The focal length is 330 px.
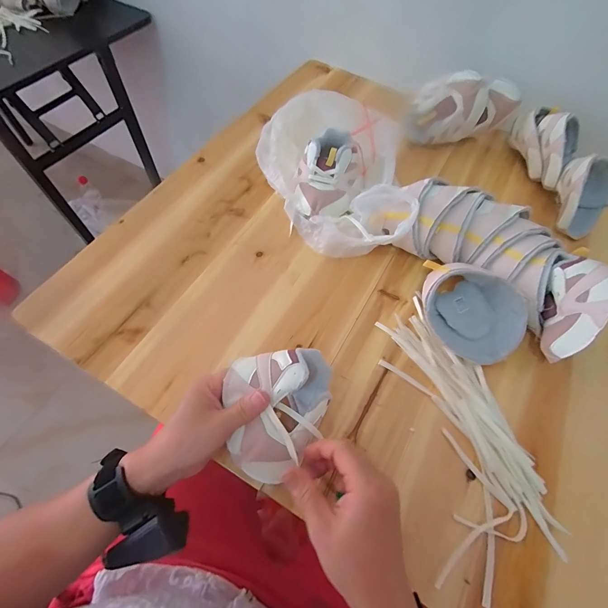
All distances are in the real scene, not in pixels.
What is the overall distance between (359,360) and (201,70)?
63.37 inches

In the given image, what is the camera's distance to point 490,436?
366 millimetres

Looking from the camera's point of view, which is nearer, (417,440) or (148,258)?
(417,440)

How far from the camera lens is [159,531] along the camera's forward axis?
0.279 meters

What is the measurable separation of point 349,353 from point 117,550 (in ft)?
0.977

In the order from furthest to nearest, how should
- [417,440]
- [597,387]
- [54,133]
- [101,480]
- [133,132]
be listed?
[133,132]
[54,133]
[597,387]
[417,440]
[101,480]

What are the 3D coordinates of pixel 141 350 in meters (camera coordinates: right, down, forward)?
(-0.201, 0.058, 0.410)

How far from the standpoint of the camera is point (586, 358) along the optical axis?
43.2 cm

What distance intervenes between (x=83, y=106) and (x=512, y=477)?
52.96 inches

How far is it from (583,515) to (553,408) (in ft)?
0.362

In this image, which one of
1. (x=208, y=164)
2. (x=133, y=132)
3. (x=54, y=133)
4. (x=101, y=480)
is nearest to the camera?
(x=101, y=480)

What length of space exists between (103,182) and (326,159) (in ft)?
4.903

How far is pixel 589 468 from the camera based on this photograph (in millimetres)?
371

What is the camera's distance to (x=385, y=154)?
48.0 centimetres

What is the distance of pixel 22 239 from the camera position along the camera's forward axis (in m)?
1.474

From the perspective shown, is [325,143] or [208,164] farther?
[208,164]

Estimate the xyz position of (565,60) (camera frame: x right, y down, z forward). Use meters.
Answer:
(0.813, -0.755, 1.027)

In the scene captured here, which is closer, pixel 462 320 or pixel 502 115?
pixel 462 320

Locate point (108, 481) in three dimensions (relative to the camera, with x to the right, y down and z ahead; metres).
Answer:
(-0.168, 0.153, 0.286)

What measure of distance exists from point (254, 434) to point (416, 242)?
32.4 centimetres

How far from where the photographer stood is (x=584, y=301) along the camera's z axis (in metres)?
0.368

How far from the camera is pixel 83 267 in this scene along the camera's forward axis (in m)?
0.464

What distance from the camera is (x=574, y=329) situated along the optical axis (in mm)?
372
